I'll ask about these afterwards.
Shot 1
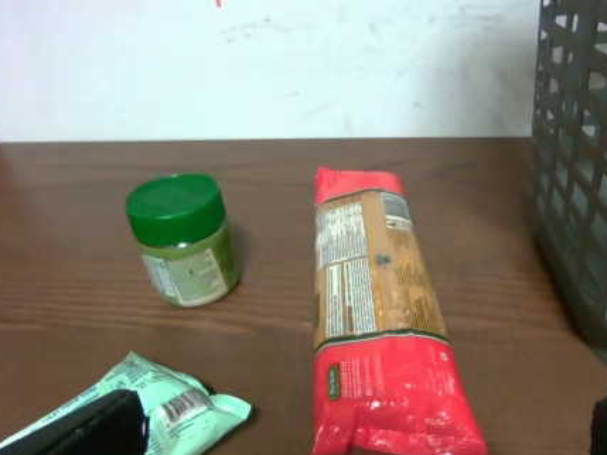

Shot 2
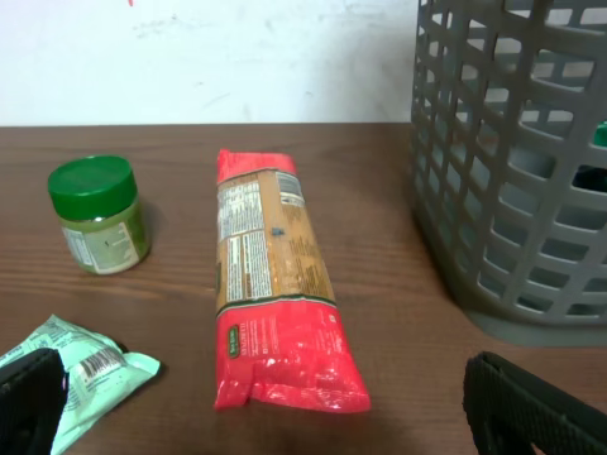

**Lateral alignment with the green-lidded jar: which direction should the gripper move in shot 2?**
left

